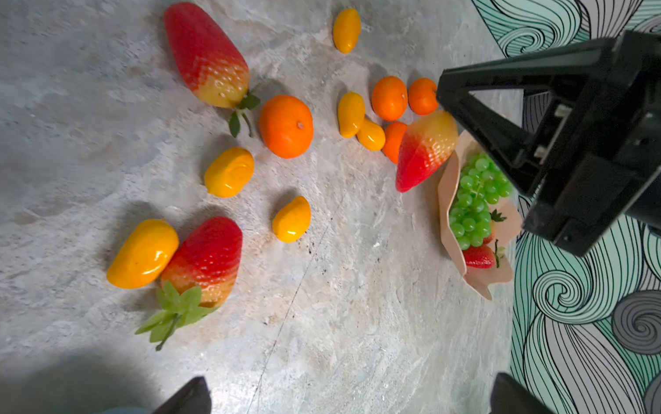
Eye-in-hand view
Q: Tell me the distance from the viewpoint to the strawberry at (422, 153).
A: 19.4 cm.
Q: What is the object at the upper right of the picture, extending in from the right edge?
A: A black gripper finger
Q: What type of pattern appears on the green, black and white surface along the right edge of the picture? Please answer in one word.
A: Swirls
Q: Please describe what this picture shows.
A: The picture shows artificial-looking strawberries, small oranges and yellow oval fruits scattered on a mottled grey surface, with a black gripper finger reaching in near a scalloped pinkish bowl that holds green grapes and strawberries.
